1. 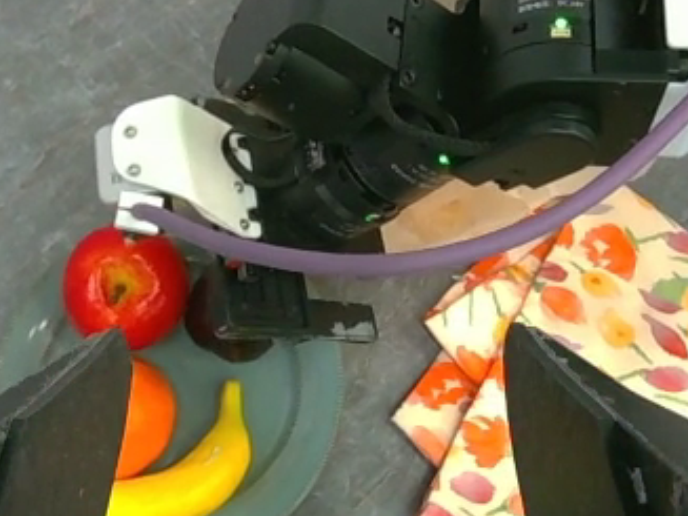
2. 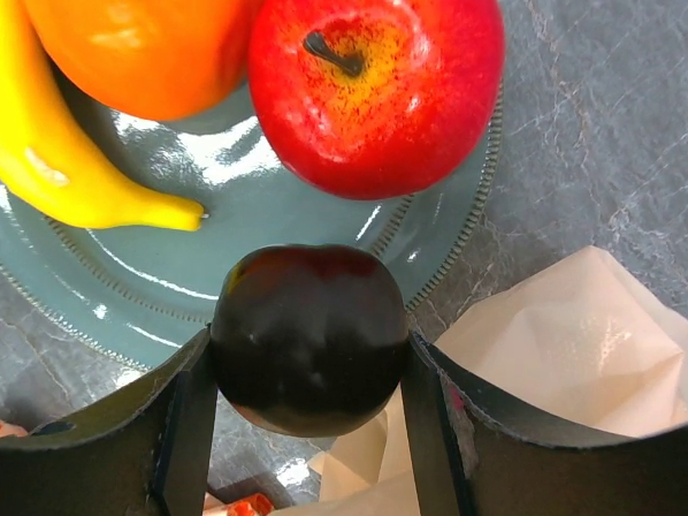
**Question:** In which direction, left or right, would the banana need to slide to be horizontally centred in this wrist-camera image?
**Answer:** right

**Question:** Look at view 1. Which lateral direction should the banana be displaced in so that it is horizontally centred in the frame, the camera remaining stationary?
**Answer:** right

